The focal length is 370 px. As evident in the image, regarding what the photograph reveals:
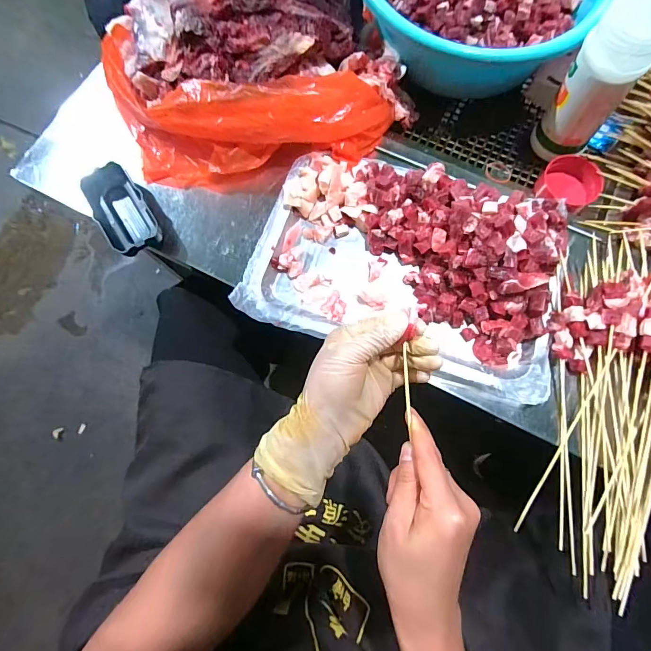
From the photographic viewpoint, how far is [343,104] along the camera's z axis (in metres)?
0.389

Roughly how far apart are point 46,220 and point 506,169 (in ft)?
3.773

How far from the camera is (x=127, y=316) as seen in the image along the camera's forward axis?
1.027 m

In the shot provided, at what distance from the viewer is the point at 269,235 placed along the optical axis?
40.5 cm

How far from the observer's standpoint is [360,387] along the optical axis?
0.282 m

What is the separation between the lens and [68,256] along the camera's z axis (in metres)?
1.066

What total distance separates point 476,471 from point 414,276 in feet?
1.838

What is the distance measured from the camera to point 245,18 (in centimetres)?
38.6

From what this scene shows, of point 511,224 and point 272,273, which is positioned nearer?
point 511,224

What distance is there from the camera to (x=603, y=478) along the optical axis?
13.23 inches

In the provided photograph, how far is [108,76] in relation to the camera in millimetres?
441

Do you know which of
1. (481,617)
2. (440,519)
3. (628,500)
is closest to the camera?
(440,519)

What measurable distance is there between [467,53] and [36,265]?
116.6 centimetres

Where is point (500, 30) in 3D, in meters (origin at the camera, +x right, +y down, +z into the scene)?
(0.208, -0.348, 0.417)

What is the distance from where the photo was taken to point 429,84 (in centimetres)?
44.8

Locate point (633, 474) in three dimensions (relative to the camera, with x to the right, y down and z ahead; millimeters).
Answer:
(285, 137, 330)

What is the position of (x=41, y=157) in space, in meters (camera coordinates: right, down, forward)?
(-0.348, -0.208, 0.483)

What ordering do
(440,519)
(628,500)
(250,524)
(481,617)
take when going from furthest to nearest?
1. (481,617)
2. (628,500)
3. (250,524)
4. (440,519)

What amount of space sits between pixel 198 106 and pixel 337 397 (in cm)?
32.7

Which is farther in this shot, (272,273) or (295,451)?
(272,273)

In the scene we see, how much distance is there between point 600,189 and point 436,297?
0.239 m

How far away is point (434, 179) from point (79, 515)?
1041 millimetres

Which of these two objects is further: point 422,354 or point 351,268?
point 351,268
